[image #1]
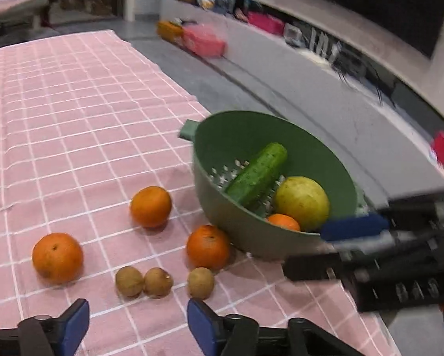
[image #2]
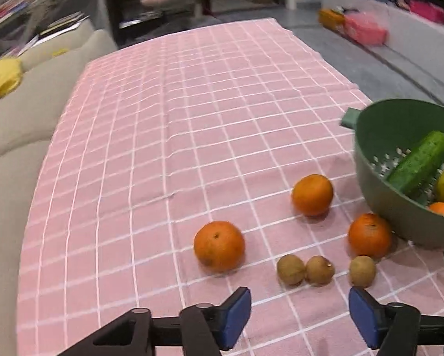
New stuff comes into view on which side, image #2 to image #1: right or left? right
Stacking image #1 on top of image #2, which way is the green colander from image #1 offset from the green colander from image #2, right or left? left
